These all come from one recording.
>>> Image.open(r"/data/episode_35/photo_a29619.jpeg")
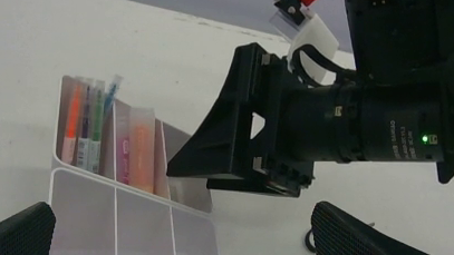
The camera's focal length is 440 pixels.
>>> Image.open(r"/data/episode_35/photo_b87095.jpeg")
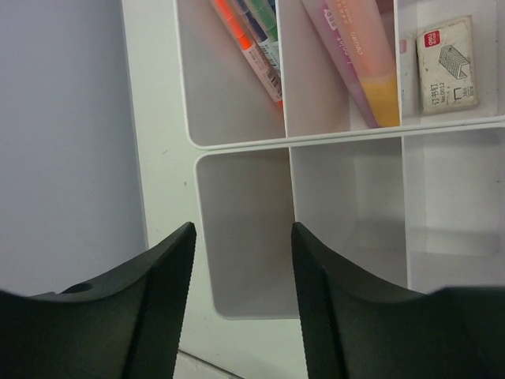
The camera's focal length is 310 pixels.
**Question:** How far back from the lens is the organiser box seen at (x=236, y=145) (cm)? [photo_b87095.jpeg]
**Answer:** 15.7 cm.

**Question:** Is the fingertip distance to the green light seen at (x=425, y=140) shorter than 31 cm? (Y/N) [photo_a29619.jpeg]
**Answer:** Y.

